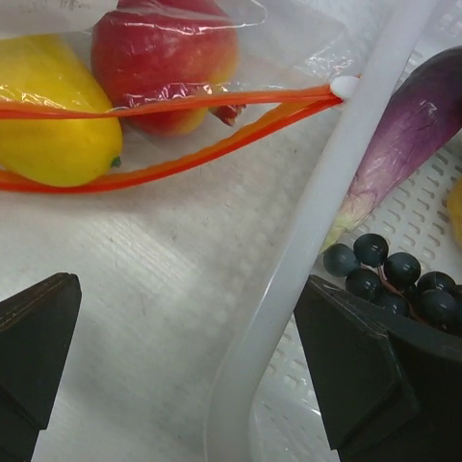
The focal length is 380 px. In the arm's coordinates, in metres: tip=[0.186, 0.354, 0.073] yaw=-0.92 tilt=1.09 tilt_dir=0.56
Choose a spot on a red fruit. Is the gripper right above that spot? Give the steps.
Red fruit: at (160, 58)
Going straight down, the gripper lands at: (161, 287)
Offset right in the picture ≈ -0.008 m
Offset up in the picture ≈ 0.104 m
Picture right, in the arm's axes = (cos(yaw), sin(yaw)) = (cos(-0.92), sin(-0.92)) = (0.606, -0.796)
Picture up, in the arm's axes = (-sin(yaw), cos(yaw)) = (0.796, 0.606)
Move = offset right · picture right + offset up · picture up = -0.008 · (0.606, -0.796) + 0.104 · (0.796, 0.606) = (0.078, 0.069) m
New position = tip + move = (0.186, 0.354) + (0.078, 0.069) = (0.264, 0.423) m
Distance to move = √(0.078² + 0.069²) = 0.104 m
Lined up (within 0.02 m)? 0.104 ≥ 0.02, so no
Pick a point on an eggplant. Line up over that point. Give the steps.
Eggplant: at (420, 125)
Going straight down, the gripper lands at: (161, 287)
Offset right in the picture ≈ 0.137 m
Offset up in the picture ≈ 0.087 m
Picture right, in the arm's axes = (cos(yaw), sin(yaw)) = (cos(-0.92), sin(-0.92)) = (0.606, -0.796)
Picture up, in the arm's axes = (-sin(yaw), cos(yaw)) = (0.796, 0.606)
Move = offset right · picture right + offset up · picture up = 0.137 · (0.606, -0.796) + 0.087 · (0.796, 0.606) = (0.152, -0.056) m
New position = tip + move = (0.186, 0.354) + (0.152, -0.056) = (0.338, 0.298) m
Distance to move = √(0.152² + (-0.056)²) = 0.162 m
Lined up to begin with (within 0.02 m)? 0.162 ≥ 0.02, so no
